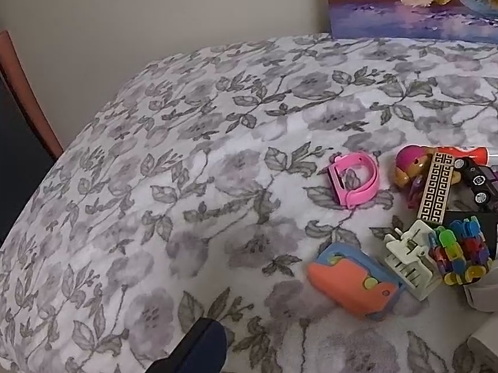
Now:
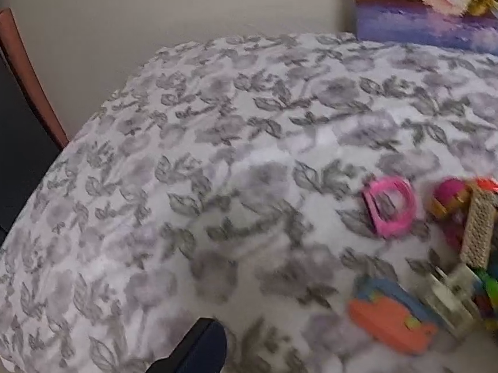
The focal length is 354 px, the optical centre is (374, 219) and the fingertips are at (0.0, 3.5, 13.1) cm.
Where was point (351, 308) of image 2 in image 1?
[310, 272]
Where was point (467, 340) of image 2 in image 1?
[430, 301]
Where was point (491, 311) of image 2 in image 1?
[449, 264]
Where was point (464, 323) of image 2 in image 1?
[424, 281]
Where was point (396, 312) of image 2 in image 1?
[355, 273]
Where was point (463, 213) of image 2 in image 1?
[423, 176]
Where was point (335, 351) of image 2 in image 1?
[297, 318]
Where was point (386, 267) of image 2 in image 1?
[349, 235]
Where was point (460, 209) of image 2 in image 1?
[420, 174]
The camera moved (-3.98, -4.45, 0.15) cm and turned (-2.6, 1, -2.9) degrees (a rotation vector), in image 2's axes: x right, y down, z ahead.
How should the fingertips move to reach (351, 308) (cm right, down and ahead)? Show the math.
In image 1: (310, 272)
Lens distortion: small
With the camera's turn undone = (310, 272) rotated by (2.6, -1, 2.9) degrees = (302, 252)
Shift in y = 252 - 308 = -56 px
Pixels from centre = 252 - 219 = 33 px
Depth = (focal length * move down - pixels from centre * move ahead) / shift = (354 * (-4.45) - 33 * 0.15) / (-56) = (-1575.3 - 4.95) / (-56) = -1580.25 / (-56) = 28.2 cm
Right of the camera = (x - centre x) * depth / focal length = (351 - 374) * 28.2 / 354 = -1.8 cm
Down from the camera = (y - centre y) * depth / focal length = (308 - 219) * 28.2 / 354 = 7.1 cm
From the fingertips = (right, down, depth) - fingertips = (-1.8, 7.1, 28.2) - (0.0, 3.5, 13.1) = (-1.8, 3.6, 15.1) cm
Between the fingers? no
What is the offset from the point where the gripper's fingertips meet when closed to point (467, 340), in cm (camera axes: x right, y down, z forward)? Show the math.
In image 1: (430, 301)
Lens distortion: too large to triangulate
Depth ~ 27.4 cm
Right of the camera ~ 7.7 cm
Down from the camera ~ 10.0 cm
From the fingertips = (right, down, depth) - fingertips = (7.7, 10.0, 27.4) - (0.0, 3.5, 13.1) = (7.7, 6.5, 14.3) cm
Between the fingers? no
